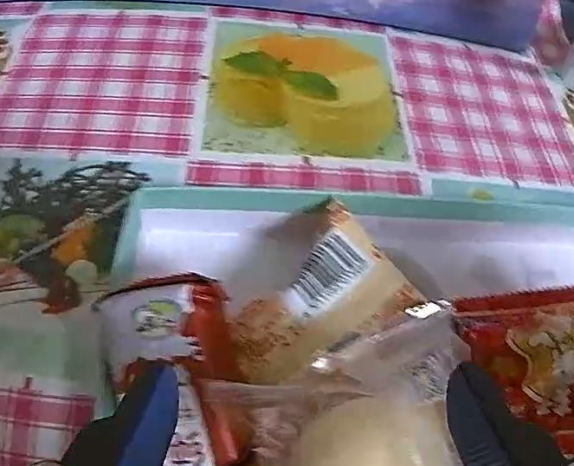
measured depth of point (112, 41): 0.316m
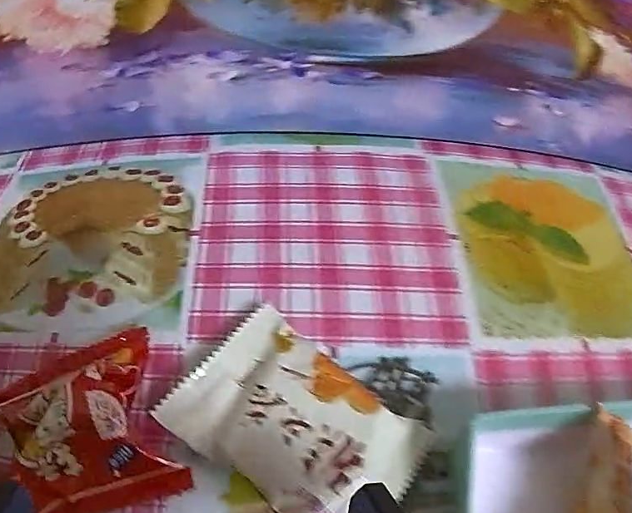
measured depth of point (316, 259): 0.242m
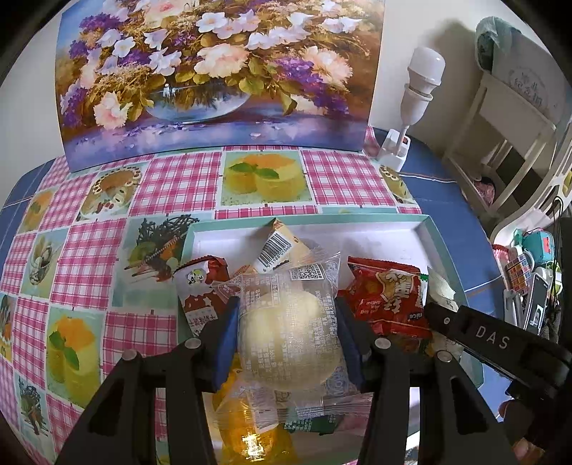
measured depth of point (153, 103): 0.247m
